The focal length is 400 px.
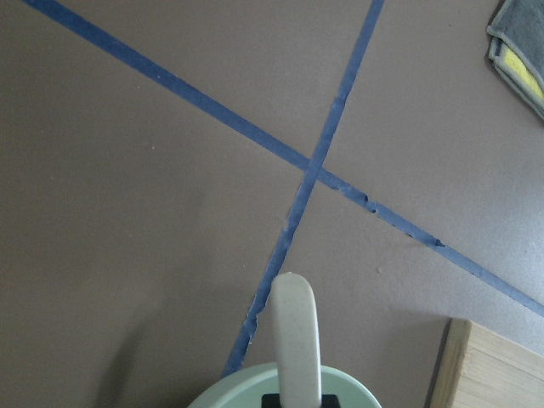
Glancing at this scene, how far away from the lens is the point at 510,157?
370 millimetres

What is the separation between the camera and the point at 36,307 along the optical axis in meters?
0.19

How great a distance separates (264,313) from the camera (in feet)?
0.81

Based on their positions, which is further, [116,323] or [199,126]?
[199,126]

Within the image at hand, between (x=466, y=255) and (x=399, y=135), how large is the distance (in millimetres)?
119

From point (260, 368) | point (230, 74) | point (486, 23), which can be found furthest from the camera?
point (486, 23)

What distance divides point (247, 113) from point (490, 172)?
0.24 meters

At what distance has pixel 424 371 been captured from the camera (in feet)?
0.99

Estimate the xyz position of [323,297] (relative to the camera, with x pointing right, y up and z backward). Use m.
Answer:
(0.034, -0.061, -0.267)

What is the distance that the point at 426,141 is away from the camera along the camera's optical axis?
321mm

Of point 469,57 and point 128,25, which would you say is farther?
point 469,57

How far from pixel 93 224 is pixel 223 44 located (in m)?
0.13

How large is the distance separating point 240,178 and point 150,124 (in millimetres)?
61

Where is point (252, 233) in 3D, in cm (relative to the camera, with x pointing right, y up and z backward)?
(-1.2, -1.7, -24.6)

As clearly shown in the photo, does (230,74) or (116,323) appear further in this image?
(230,74)

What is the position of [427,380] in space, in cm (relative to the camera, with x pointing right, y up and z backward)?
(12.0, -13.4, -30.4)

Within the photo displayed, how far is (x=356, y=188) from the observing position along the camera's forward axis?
0.938ft

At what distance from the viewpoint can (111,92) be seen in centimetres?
21.5

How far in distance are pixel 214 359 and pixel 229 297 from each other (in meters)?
0.04

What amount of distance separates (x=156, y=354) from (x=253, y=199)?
0.10m

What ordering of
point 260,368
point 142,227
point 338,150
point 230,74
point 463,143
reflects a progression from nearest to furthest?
point 260,368 → point 142,227 → point 230,74 → point 338,150 → point 463,143

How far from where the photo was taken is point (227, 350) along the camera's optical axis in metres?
0.23

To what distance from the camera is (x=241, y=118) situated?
9.78 inches
